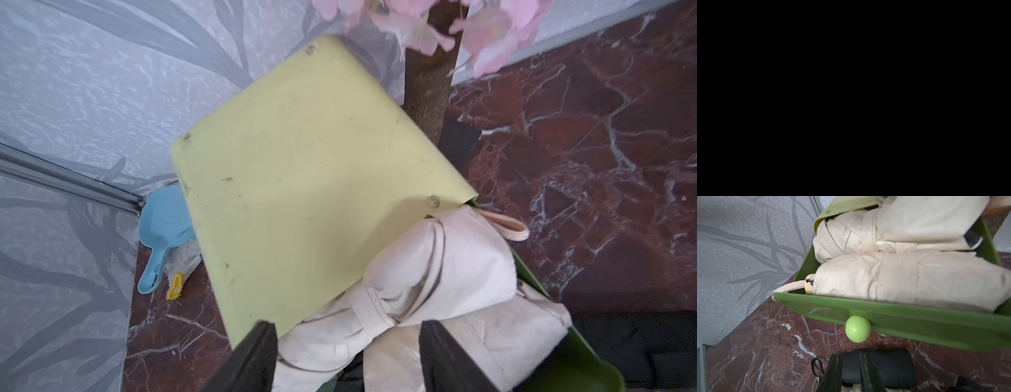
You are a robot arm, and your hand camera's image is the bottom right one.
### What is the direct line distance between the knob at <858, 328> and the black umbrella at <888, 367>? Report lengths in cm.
13.0 cm

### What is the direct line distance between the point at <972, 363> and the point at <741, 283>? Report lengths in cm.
73.2 cm

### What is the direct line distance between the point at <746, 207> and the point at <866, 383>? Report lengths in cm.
63.2 cm

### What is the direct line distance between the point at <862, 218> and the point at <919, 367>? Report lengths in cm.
25.1 cm

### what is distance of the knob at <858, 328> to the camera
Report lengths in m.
0.094 m

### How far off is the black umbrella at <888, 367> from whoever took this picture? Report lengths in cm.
17.8 cm

